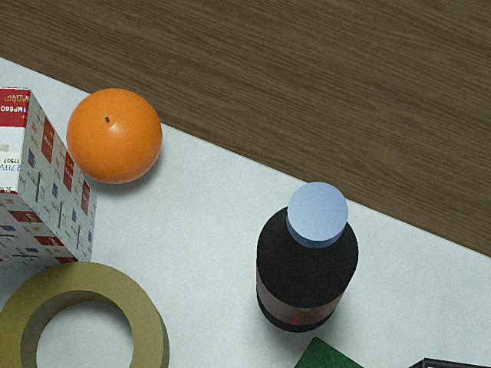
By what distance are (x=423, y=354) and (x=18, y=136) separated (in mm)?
339

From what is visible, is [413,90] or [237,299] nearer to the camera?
[237,299]

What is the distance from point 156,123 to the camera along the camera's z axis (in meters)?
0.665

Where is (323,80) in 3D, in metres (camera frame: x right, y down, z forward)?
(0.144, -0.192, 1.709)

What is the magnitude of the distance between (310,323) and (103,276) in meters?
0.144

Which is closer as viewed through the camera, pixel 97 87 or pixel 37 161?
pixel 37 161

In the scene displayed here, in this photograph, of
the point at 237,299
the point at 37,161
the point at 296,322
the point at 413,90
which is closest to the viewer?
the point at 37,161

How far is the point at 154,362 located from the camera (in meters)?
0.613

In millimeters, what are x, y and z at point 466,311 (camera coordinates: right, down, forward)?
(160, 93, 671)

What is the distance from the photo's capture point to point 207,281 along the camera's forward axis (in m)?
0.679

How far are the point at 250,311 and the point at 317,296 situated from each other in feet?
0.490

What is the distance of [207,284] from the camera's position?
2.226ft

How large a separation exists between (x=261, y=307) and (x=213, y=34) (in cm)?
114.1

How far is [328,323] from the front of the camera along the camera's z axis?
26.36 inches

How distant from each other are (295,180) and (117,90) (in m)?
0.149

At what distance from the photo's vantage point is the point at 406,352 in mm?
663

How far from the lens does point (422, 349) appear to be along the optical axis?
2.177 ft

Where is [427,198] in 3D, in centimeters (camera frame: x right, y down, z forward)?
(32.4, 2.7, 164.3)

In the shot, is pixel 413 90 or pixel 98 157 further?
pixel 413 90

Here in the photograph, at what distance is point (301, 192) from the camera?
1.501ft

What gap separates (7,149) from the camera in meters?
0.479

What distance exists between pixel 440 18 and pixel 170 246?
119.2 cm

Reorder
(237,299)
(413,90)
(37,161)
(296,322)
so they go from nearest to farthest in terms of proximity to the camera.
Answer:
(37,161)
(296,322)
(237,299)
(413,90)
